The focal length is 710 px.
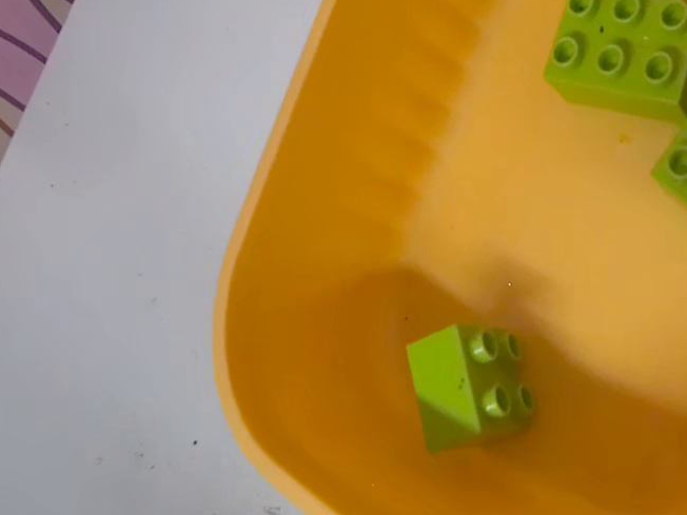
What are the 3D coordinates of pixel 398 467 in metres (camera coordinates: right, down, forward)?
(0.018, 0.059, 0.220)

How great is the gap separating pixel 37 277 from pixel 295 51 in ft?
0.609

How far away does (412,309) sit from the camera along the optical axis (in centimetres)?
26.4

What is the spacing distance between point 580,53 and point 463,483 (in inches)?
5.12

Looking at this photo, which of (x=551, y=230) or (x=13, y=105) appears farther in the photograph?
(x=13, y=105)

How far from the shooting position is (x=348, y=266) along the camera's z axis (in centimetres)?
25.8

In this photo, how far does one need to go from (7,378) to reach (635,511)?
33.8cm

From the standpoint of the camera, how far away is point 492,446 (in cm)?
23.1

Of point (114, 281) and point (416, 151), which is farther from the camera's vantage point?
point (114, 281)

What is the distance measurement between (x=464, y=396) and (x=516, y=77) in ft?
0.366

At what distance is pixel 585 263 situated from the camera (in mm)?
220

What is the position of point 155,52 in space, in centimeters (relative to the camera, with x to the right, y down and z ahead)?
(-8.8, -9.9, 40.4)

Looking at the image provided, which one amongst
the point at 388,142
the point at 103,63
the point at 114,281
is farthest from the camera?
the point at 103,63

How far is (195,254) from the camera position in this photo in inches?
13.94

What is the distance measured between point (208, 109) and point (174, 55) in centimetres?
4.3

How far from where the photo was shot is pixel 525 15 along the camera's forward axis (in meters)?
0.251

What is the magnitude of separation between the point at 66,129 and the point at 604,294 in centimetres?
32.4

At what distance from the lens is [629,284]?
0.683ft

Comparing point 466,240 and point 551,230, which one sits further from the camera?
point 466,240

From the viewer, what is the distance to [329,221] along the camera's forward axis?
0.249m

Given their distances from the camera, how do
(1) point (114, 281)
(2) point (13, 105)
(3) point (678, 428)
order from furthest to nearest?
(2) point (13, 105) → (1) point (114, 281) → (3) point (678, 428)

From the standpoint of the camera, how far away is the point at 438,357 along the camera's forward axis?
0.703 feet

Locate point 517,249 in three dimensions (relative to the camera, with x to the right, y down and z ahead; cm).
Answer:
(5.9, -0.2, 23.9)
